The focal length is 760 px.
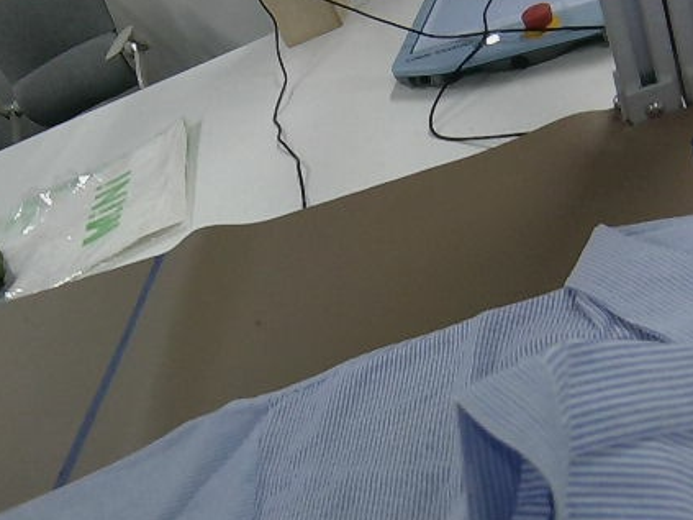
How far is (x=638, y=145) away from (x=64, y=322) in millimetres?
448

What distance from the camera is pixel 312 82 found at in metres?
1.014

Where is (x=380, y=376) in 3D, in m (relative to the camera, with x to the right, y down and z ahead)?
(0.019, 0.063, 0.410)

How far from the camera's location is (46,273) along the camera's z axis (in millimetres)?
942

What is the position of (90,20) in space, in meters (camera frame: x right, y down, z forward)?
(-0.758, -0.709, 2.238)

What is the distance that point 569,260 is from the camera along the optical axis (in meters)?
0.415

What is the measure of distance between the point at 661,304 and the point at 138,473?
0.977ft

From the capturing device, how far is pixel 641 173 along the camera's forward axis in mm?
440

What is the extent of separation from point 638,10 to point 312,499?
31.2cm

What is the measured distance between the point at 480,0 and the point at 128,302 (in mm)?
550

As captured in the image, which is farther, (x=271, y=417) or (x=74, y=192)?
(x=74, y=192)

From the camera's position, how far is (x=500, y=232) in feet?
1.498

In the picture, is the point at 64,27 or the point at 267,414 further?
the point at 64,27

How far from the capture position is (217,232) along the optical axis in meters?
0.594

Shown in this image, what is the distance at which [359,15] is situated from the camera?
1.110 meters

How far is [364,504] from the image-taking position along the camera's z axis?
1.162 feet

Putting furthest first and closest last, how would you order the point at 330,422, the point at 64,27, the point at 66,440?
the point at 64,27
the point at 66,440
the point at 330,422

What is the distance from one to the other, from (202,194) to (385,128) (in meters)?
0.241

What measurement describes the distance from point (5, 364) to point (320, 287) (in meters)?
0.293

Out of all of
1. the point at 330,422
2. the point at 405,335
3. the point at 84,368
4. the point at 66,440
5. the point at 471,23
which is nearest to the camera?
the point at 330,422

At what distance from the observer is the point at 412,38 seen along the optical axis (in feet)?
2.948

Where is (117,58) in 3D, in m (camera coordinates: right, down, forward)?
(-0.665, -0.584, 2.187)

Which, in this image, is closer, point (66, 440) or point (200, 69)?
point (66, 440)
